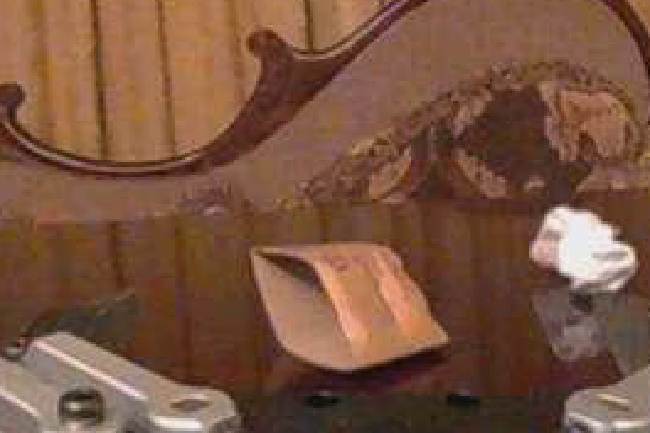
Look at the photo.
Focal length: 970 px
The wrapper measures 8.1 cm across.
Looking through the camera, the wrapper is about 43.6 cm away.
